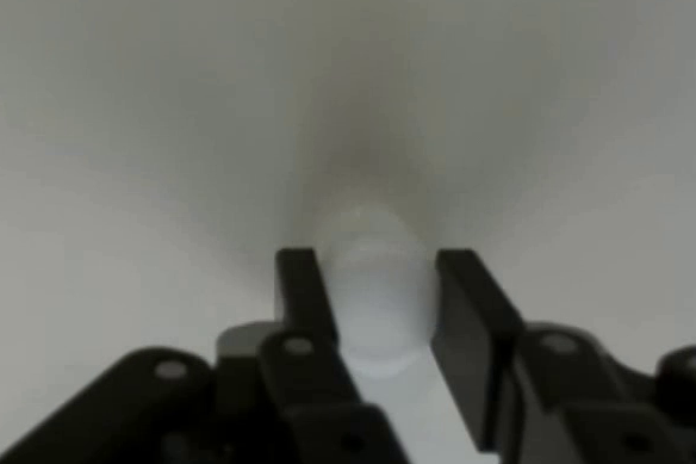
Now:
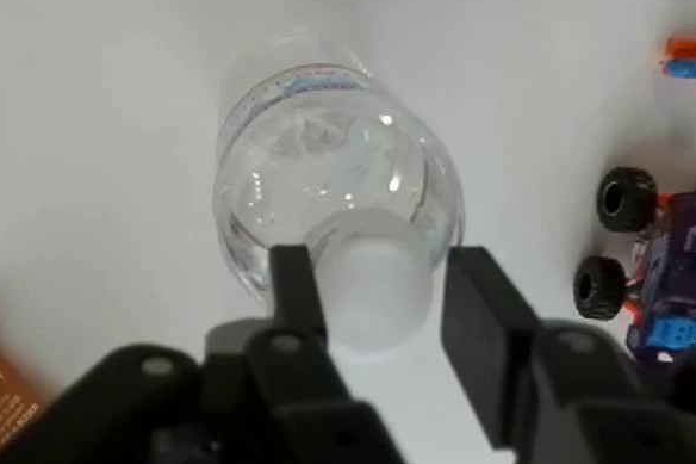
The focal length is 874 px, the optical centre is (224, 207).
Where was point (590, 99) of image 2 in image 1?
out of view
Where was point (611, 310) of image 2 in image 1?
out of view
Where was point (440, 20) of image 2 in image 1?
out of view
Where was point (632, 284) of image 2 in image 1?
out of view
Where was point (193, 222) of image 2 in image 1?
out of view
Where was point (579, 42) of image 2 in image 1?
out of view
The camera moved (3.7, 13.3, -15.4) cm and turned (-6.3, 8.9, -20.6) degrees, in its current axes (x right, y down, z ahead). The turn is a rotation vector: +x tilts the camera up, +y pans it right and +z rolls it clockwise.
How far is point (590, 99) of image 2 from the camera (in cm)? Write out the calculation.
In image 1: out of view, so can't triangulate
Depth by eye ≈ 36.0 cm
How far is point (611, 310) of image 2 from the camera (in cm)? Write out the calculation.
In image 1: out of view, so can't triangulate
Depth by eye ≈ 36.6 cm
